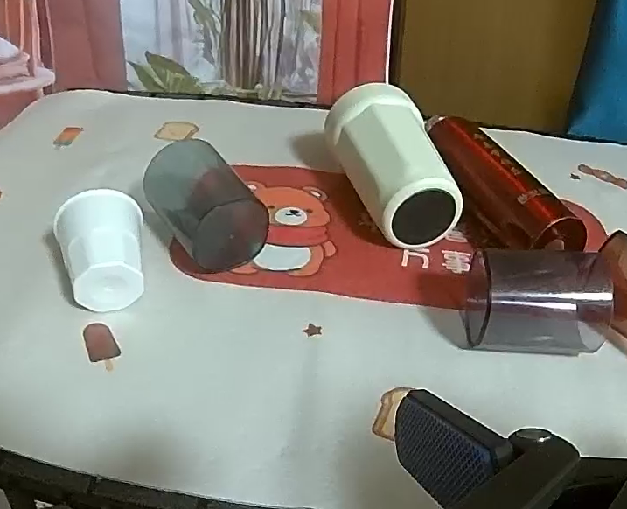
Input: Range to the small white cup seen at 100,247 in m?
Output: 0.413
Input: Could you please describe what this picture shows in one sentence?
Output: Several cups and a shiny red cylinder lie or stand on a pale tablecloth printed with a cartoon bear and snacks, with a black gripper reaching in from the bottom right.
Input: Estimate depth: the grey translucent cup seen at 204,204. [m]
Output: 0.453
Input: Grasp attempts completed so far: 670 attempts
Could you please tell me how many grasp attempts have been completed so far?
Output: 670 attempts
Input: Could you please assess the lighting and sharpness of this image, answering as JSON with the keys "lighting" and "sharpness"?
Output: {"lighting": "adequate, with soft shadows", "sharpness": "slightly soft"}
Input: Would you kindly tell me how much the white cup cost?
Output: I'm sorry, but I can't tell its price from a photo.
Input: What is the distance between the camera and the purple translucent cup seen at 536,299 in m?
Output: 0.404
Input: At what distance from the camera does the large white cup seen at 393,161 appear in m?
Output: 0.501
